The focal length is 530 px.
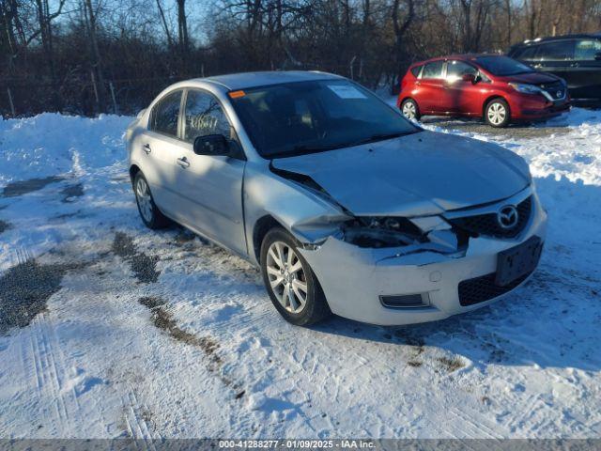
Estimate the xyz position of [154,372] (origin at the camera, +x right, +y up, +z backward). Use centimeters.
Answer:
(-92, -93, -334)

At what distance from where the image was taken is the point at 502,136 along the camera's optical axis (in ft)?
32.8

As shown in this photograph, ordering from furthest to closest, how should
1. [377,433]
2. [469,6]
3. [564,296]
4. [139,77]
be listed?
[469,6], [139,77], [564,296], [377,433]

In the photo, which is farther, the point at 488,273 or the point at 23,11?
the point at 23,11

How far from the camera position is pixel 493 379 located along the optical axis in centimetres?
301

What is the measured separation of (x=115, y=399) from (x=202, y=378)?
51 cm

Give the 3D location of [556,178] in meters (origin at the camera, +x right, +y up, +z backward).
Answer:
(2.93, 0.54, -6.04)

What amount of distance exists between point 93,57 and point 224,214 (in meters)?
17.1

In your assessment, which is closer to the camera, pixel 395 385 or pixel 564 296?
pixel 395 385

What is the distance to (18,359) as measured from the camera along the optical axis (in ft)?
12.0

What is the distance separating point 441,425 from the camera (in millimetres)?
2713

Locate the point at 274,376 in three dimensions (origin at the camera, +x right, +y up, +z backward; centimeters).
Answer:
(-16, -91, -320)

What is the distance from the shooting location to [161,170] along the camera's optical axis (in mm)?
5344

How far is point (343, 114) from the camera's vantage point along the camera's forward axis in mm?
4543

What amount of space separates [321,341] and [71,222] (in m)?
4.35

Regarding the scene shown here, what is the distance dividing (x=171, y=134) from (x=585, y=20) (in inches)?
1577

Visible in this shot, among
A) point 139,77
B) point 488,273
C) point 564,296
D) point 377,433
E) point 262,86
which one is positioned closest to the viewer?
point 377,433

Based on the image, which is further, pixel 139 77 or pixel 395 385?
pixel 139 77

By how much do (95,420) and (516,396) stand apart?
2.32 m

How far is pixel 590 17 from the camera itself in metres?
36.6

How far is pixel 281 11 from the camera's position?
22312mm

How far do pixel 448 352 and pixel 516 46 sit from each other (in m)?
12.8

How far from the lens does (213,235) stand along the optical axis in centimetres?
463
